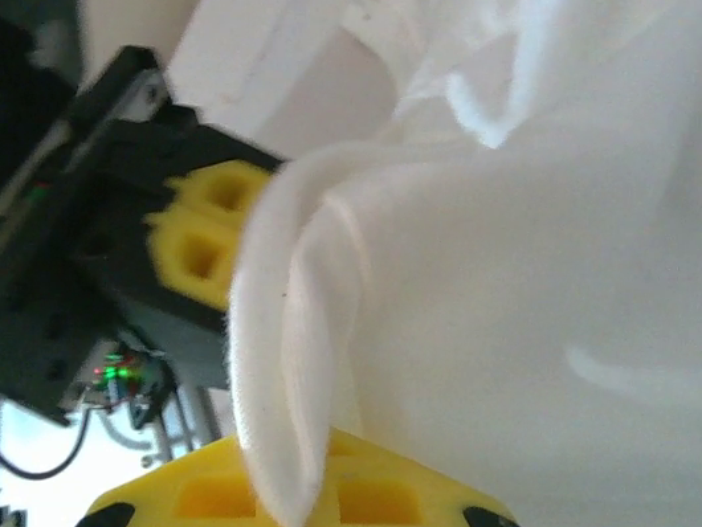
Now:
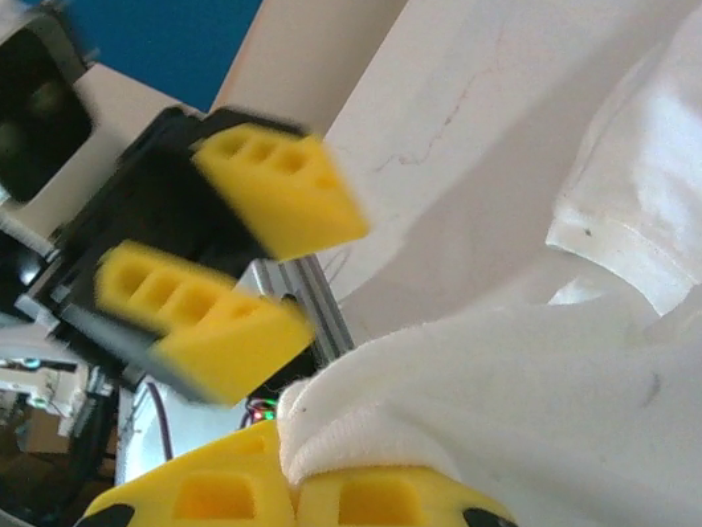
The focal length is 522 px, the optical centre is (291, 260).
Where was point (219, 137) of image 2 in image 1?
moved
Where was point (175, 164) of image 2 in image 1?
moved
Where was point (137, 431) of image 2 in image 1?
hidden
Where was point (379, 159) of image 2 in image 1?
[206, 98]
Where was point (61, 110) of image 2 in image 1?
moved
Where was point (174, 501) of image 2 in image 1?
on the gripper
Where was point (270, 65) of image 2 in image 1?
out of view
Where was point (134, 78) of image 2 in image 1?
out of view
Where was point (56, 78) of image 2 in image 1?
moved
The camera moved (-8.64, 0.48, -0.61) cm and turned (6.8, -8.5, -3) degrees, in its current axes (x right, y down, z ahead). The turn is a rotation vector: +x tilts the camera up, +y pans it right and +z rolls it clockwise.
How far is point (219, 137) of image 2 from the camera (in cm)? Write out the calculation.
In image 1: it moved, so can't triangulate
Depth ≈ 18.2 cm
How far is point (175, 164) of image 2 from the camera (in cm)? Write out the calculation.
In image 1: it moved, so can't triangulate
Depth ≈ 19.2 cm
